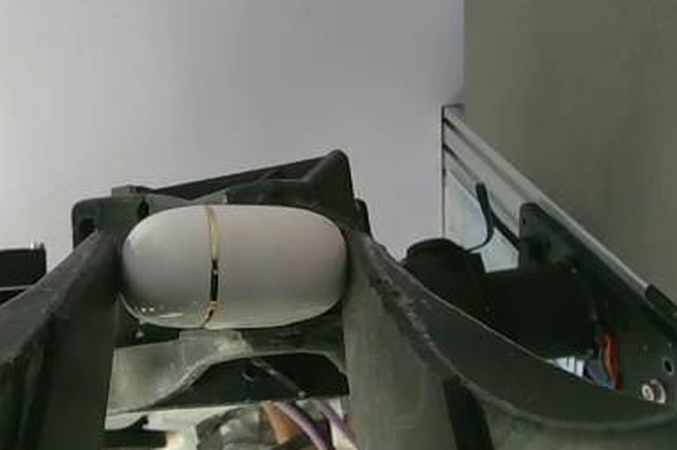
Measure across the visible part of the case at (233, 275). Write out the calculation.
True span ≈ 2.4 cm
Endpoints: (233, 206), (233, 328)
Apparent span = 328 - 206 = 122 px
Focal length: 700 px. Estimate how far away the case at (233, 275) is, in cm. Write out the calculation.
Distance from the camera = focal length × true span / apparent span = 700 × 2.4 / 122 = 13.8 cm
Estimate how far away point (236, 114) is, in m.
0.72
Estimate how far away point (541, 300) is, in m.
0.44
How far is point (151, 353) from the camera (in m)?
0.21
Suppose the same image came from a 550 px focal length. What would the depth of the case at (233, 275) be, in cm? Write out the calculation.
Distance from the camera = focal length × true span / apparent span = 550 × 2.4 / 122 = 10.8 cm
